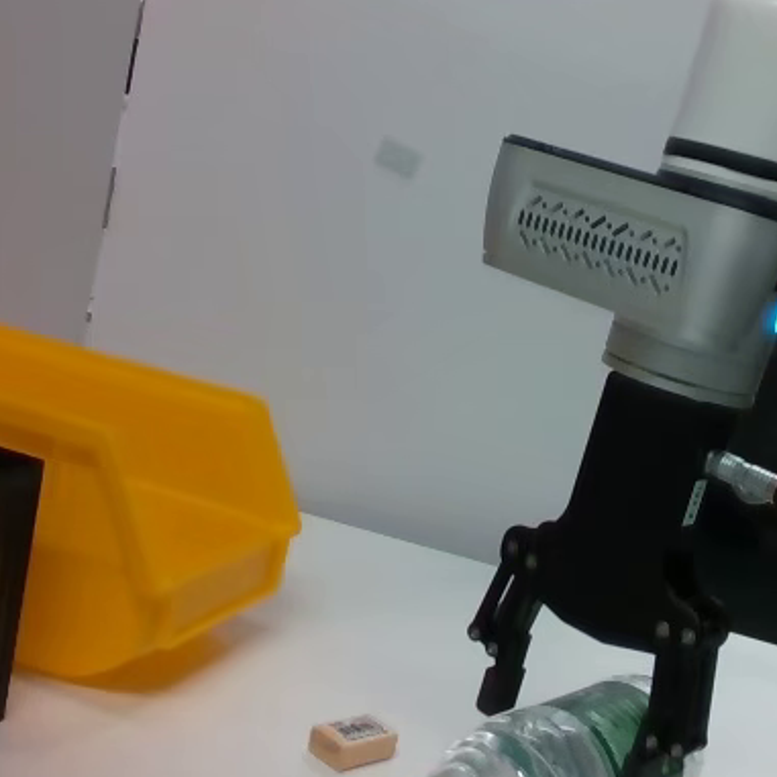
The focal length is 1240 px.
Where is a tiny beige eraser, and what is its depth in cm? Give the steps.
Location: (359, 741)
Endpoints: (311, 752), (397, 734)
Apparent span = √((397 − 311)² + (752 − 734)²) = 88 px
Real span ≈ 3.7 cm
Depth = focal length × real span / apparent span = 1240 × 3.7 / 88 = 52.1 cm
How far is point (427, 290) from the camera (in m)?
0.875
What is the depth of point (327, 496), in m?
0.908
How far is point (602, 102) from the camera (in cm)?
84.4
